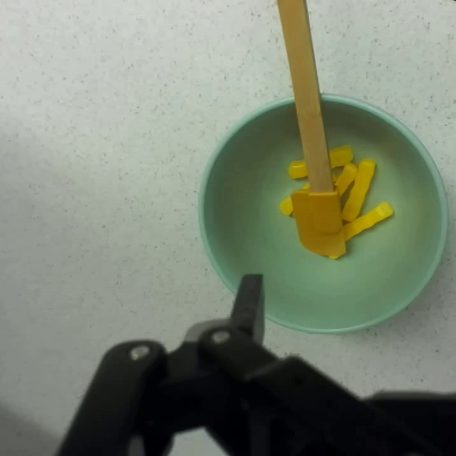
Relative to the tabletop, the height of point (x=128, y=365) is 29.8cm.
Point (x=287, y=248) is 1.6cm above the tabletop.
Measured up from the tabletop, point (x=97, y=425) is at 31.5cm.
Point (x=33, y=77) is 0.0cm above the tabletop.
